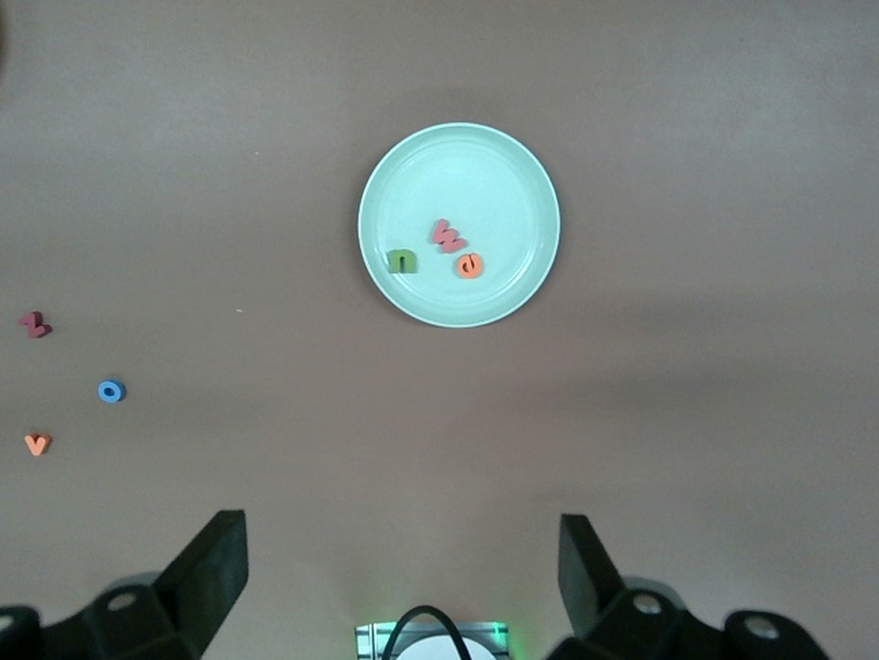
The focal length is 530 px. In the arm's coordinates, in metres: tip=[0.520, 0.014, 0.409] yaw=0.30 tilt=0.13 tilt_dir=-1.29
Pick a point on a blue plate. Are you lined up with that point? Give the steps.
Blue plate: at (464, 175)
Where the gripper would land: (429, 296)
Offset right in the picture ≈ 0.038 m
Offset up in the picture ≈ 0.121 m
Picture right, in the arm's axes = (cos(yaw), sin(yaw)) = (cos(0.30), sin(0.30)) = (0.955, 0.296)
Picture up, in the arm's axes = (-sin(yaw), cos(yaw)) = (-0.296, 0.955)
Move = offset right * picture right + offset up * picture up = 0.038 * (0.955, 0.296) + 0.121 * (-0.296, 0.955) = (0.000, 0.127) m
New position = tip + move = (0.520, 0.014) + (0.000, 0.127) = (0.520, 0.141) m
Length of the move = sqrt(0.000^2 + 0.127^2) = 0.127 m
Lined up (within 0.02 m)? 0.127 >= 0.02, so no
